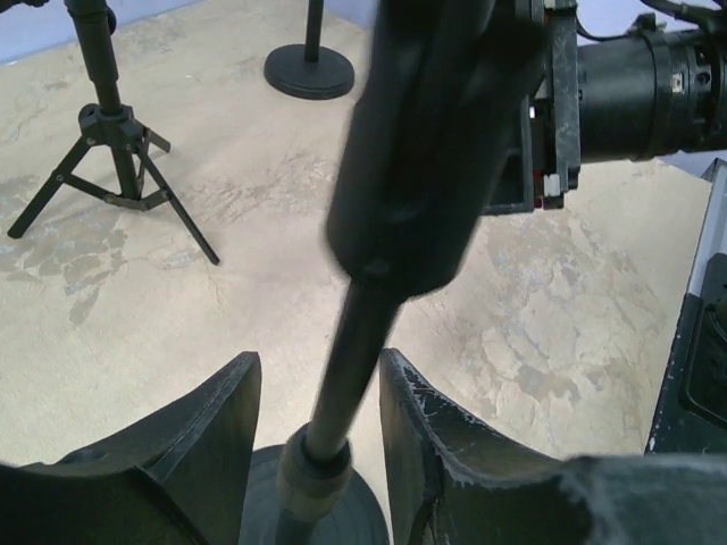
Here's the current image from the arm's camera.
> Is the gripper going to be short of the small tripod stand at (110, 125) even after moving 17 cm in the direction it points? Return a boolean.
true
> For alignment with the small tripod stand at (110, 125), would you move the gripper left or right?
left
